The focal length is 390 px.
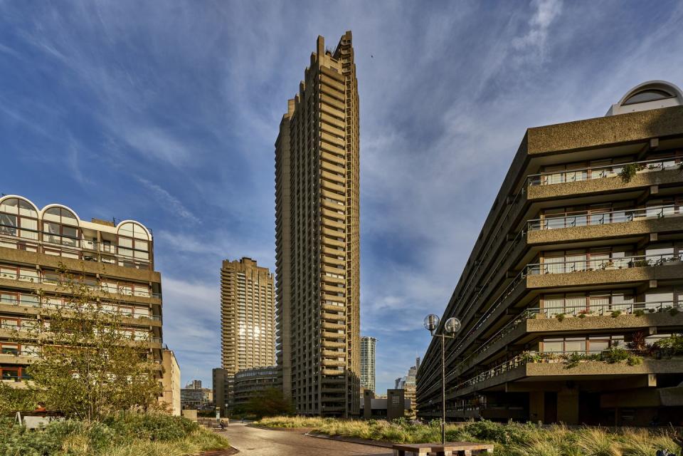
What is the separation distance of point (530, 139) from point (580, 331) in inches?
485

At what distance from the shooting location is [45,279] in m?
38.4

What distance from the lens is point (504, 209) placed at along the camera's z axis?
32.3m

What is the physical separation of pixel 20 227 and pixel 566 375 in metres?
49.9

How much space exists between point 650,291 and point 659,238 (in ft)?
10.4

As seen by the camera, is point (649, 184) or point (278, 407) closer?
point (649, 184)

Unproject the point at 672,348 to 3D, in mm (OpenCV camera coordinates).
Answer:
(17396, 6334, 20578)

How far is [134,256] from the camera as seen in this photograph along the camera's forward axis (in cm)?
4566

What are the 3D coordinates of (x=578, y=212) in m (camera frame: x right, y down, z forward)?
(15.11, -0.98, 25.03)

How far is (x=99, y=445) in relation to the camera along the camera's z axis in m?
12.2

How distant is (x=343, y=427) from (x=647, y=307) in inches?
767

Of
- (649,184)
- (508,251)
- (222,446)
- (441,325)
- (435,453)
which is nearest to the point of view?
(435,453)

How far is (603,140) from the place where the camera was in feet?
78.6

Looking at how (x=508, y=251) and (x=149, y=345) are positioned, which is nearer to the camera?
(x=508, y=251)

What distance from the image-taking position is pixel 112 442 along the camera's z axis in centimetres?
1273

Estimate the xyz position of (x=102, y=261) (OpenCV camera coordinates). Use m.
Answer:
(-25.80, 3.65, 42.34)

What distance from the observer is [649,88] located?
2881 cm

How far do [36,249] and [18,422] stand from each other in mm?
30971

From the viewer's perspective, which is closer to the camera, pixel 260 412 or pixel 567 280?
pixel 567 280

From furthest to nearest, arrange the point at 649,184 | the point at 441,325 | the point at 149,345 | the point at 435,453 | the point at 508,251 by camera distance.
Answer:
the point at 441,325 → the point at 149,345 → the point at 508,251 → the point at 649,184 → the point at 435,453

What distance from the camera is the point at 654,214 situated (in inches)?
918

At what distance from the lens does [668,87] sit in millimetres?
27969

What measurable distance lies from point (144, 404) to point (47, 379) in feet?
41.7
